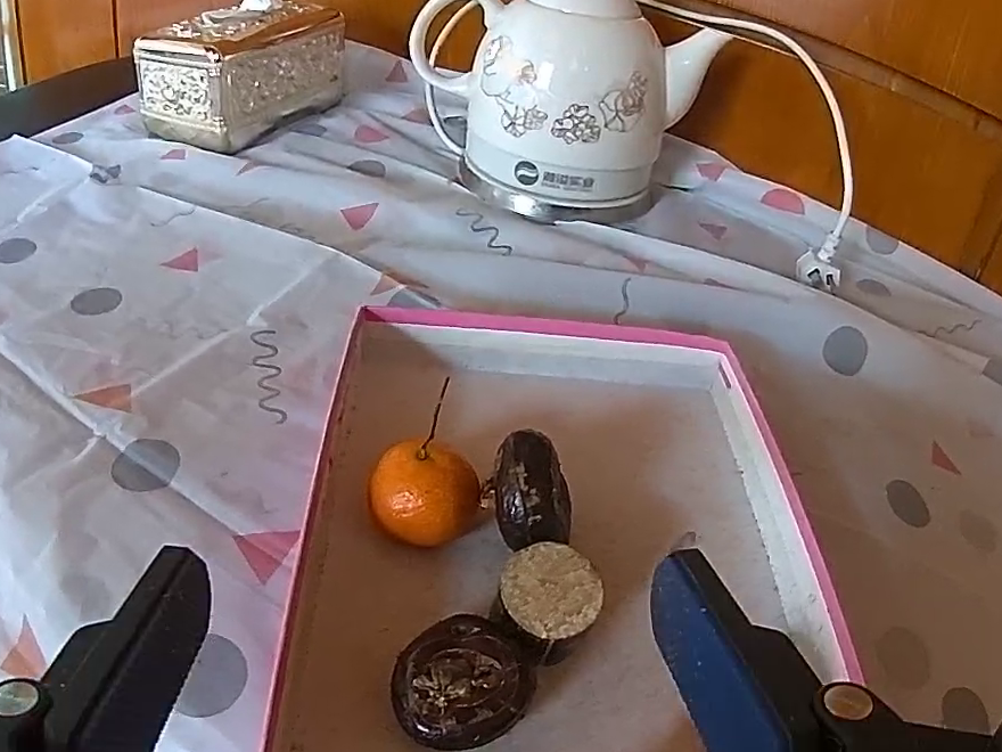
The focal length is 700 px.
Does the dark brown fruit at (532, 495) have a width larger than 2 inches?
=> no
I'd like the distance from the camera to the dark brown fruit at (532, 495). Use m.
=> approx. 0.233 meters
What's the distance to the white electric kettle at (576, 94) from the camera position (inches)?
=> approx. 17.2 inches
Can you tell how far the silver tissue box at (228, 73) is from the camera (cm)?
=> approx. 51.4 centimeters
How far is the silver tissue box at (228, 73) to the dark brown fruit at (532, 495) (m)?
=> approx. 0.442 meters
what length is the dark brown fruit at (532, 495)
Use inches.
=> approx. 1.6 inches
